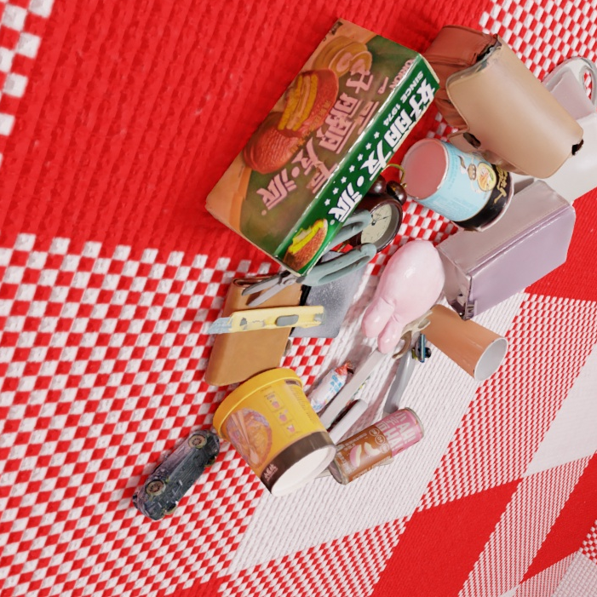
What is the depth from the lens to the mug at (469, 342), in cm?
119.4
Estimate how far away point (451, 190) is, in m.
0.93
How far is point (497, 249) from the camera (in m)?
1.11
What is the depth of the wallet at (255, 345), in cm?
89.9
